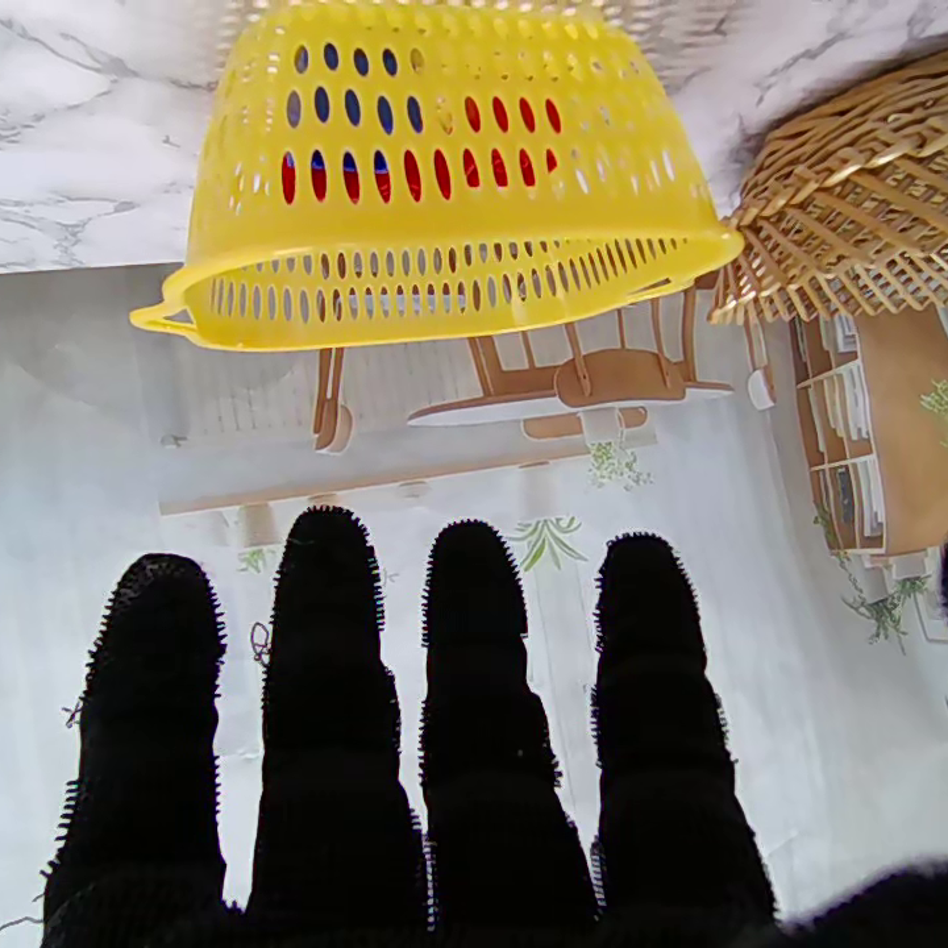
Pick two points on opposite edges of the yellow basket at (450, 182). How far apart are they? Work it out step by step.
Actual span ≈ 12.8 cm
Opposite edges: (199, 175), (702, 175)
Span in the image = 702 - 199 = 503 px
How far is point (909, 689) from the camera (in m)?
0.95
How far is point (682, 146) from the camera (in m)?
0.20
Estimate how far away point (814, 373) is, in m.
0.97
